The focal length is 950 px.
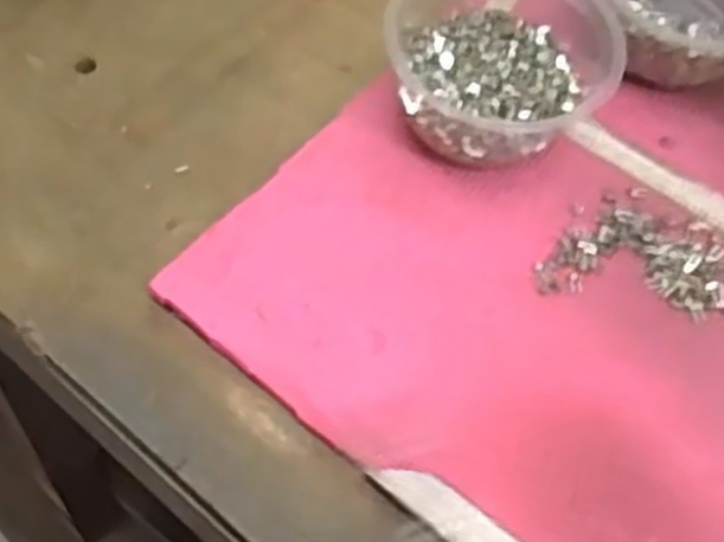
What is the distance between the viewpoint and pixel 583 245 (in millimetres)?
495

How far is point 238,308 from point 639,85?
0.844ft

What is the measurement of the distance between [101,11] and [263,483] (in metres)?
0.303

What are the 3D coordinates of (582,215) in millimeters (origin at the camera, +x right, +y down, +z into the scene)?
(110, -27, 505)

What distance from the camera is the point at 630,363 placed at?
1.542 ft

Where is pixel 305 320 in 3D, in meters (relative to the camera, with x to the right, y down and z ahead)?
(-0.029, 0.024, 0.460)

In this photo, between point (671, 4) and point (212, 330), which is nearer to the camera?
point (212, 330)

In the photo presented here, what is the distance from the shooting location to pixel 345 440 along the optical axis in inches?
17.07

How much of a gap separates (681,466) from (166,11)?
37.4 cm

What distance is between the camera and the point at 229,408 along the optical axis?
0.444 meters

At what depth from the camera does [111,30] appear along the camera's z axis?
1.796 ft

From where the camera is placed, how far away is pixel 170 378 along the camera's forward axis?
44.9cm

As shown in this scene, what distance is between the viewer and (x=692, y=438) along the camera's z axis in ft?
1.494

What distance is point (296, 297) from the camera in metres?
0.464

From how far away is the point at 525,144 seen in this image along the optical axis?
495 mm

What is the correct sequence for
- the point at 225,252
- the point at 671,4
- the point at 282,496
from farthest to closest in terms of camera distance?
1. the point at 671,4
2. the point at 225,252
3. the point at 282,496

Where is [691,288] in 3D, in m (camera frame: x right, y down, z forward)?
(0.159, 0.009, 0.491)

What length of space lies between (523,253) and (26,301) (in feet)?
0.824

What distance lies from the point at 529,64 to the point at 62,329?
0.276 metres

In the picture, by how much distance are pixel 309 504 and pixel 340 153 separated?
0.621ft

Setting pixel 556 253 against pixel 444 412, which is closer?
pixel 444 412

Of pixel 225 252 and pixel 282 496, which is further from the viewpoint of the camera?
pixel 225 252

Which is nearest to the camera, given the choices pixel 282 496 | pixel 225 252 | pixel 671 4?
pixel 282 496
